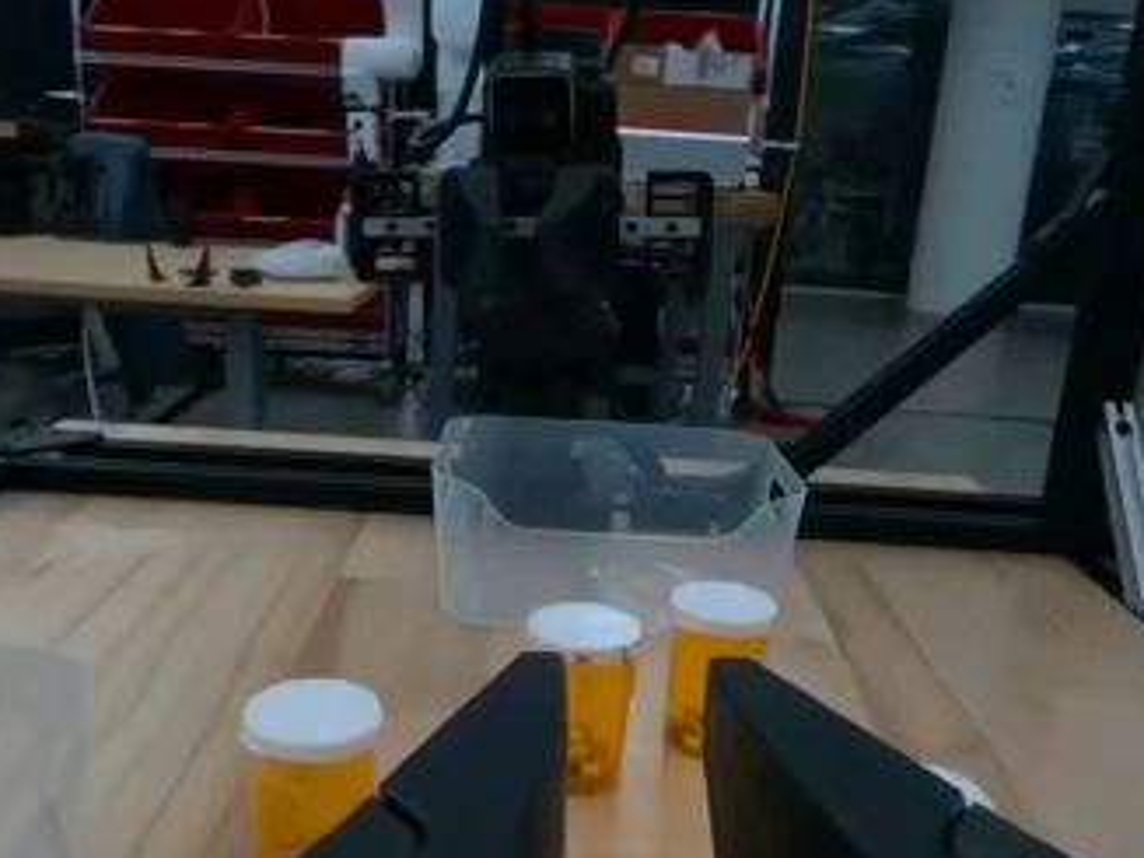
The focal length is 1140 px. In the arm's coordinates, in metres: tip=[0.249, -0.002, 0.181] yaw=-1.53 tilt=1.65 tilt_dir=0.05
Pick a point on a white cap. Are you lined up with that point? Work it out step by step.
White cap: pixel (313, 716)
Spot straight below the gripper: below the image
Error right in the image ≈ -0.081 m
Error up in the image ≈ 0.242 m
Image right, in the arm's axes = (cos(yaw), sin(yaw)) = (cos(-1.53), sin(-1.53)) = (0.041, -0.999)
Image up, in the arm's axes = (-sin(yaw), cos(yaw)) = (0.999, 0.041)
Move = error right * image right + error up * image up = -0.081 * (0.041, -0.999) + 0.242 * (0.999, 0.041) = (0.238, 0.091) m
Goal = tip + move = (0.249, -0.002) + (0.238, 0.091) = (0.487, 0.089) m
Length of the move = sqrt(0.238^2 + 0.091^2) = 0.255 m
Lined up (within 0.02 m)? 0.255 >= 0.02, so no
